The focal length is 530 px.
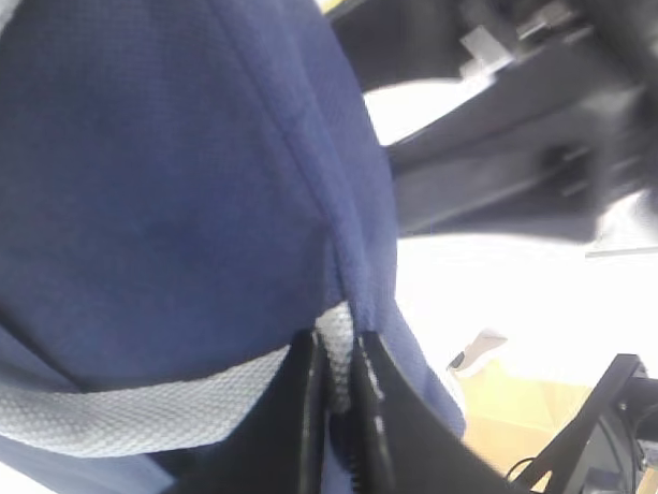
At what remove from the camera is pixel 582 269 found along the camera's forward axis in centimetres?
121.7

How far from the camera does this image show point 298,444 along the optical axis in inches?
2.96

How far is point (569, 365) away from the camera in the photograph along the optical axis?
1.55 m

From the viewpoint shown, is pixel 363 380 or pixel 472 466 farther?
pixel 363 380

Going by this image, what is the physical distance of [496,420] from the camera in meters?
1.73

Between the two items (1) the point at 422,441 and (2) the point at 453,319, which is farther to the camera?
(2) the point at 453,319

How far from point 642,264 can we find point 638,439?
25.55 inches

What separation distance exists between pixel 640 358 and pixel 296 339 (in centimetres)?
66.6

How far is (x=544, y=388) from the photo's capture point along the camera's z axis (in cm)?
190.1

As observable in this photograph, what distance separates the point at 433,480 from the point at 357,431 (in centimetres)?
2.8

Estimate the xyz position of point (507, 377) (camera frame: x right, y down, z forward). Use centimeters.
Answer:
(59.2, 43.2, 178.0)

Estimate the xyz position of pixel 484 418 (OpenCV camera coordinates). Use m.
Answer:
(0.490, 0.538, 1.693)

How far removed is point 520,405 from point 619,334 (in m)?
0.57

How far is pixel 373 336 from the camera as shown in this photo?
113 millimetres

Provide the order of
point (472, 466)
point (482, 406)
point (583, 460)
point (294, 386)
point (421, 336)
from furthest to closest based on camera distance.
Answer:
point (482, 406) → point (583, 460) → point (421, 336) → point (294, 386) → point (472, 466)

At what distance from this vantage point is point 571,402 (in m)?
1.99

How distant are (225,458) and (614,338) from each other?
58.89 inches

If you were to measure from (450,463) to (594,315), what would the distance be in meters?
1.42

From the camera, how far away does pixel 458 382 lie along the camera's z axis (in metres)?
1.60

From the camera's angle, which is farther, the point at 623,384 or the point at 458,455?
the point at 623,384

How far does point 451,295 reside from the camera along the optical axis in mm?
455

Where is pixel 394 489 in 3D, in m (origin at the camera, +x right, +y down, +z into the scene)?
(0.008, 0.029, 0.064)

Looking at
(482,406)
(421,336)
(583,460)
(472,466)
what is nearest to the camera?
(472,466)
